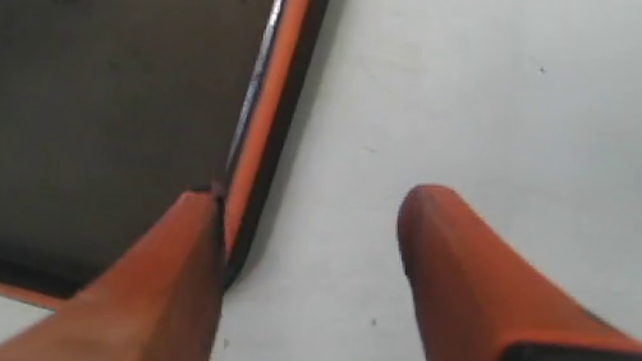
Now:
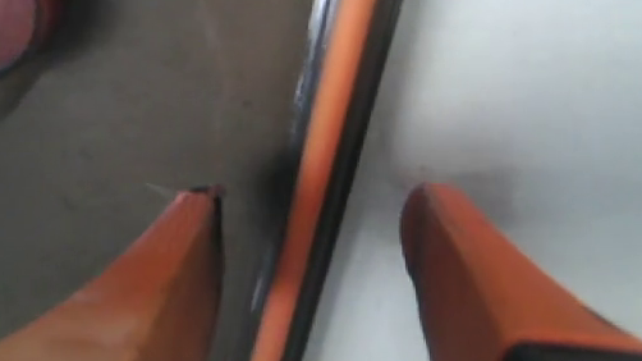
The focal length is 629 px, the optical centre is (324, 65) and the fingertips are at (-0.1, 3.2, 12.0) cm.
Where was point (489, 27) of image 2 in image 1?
out of view
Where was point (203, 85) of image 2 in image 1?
out of view
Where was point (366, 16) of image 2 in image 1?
out of view
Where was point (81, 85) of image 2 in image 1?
out of view
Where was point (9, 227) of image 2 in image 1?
[68, 82]
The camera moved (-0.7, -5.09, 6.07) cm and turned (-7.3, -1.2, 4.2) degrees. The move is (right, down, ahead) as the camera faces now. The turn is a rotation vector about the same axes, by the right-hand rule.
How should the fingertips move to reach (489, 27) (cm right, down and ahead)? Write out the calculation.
Same point in image 1: out of view, so can't triangulate
Depth ~ 12.4 cm
Right of the camera = (x - centre x) * depth / focal length = (489 - 324) * 12.4 / 629 = 3.3 cm
Down from the camera = (y - centre y) * depth / focal length = (27 - 65) * 12.4 / 629 = -0.7 cm
From the fingertips = (right, down, depth) - fingertips = (3.3, -0.7, 12.4) - (-0.1, 3.2, 12.0) = (3.4, -3.9, 0.4) cm
Is that point where the fingertips would close? no
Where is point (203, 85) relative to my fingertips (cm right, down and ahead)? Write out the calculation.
Same point in image 1: out of view, so can't triangulate
Depth ~ 13.0 cm
Right of the camera = (x - centre x) * depth / focal length = (203 - 324) * 13.0 / 629 = -2.5 cm
Down from the camera = (y - centre y) * depth / focal length = (85 - 65) * 13.0 / 629 = 0.4 cm
From the fingertips = (right, down, depth) - fingertips = (-2.5, 0.4, 13.0) - (-0.1, 3.2, 12.0) = (-2.4, -2.8, 1.0) cm
Is that point where the fingertips would close? no
